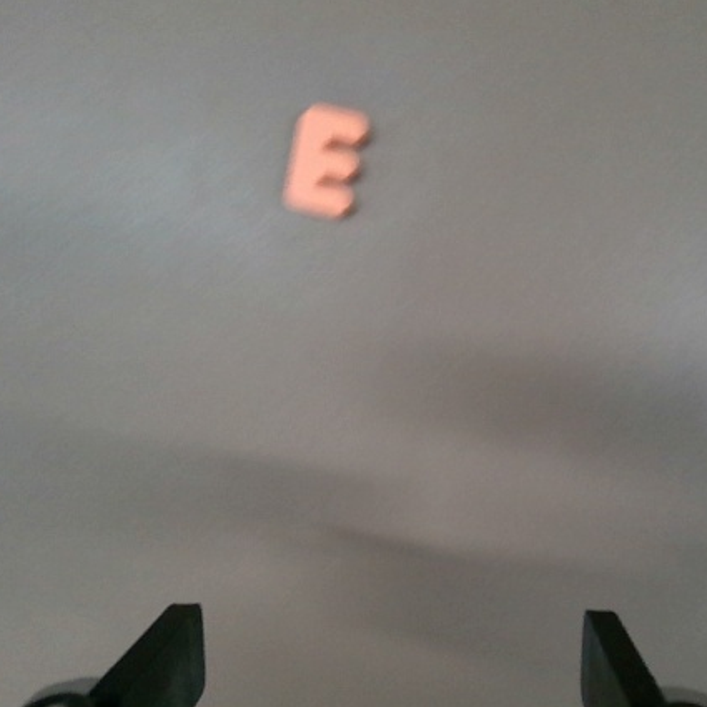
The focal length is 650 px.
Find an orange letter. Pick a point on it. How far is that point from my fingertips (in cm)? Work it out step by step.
Where the fingertips would meet: pixel (393, 640), depth: about 16.4 cm
Orange letter: pixel (323, 163), depth: about 21.0 cm
Forward = object depth - fingertip depth = 21.0 - 16.4 = 4.6 cm
Right of the fingertips: about -2.6 cm
Down from the fingertips: about -13.8 cm
Total distance = sqrt(forward^2 + right^2 + down^2) = sqrt(4.6^2 + (-2.6)^2 + (-13.8)^2) = 14.8 cm
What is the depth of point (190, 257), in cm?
21.9
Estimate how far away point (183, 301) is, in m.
0.22
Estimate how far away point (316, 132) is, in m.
0.21
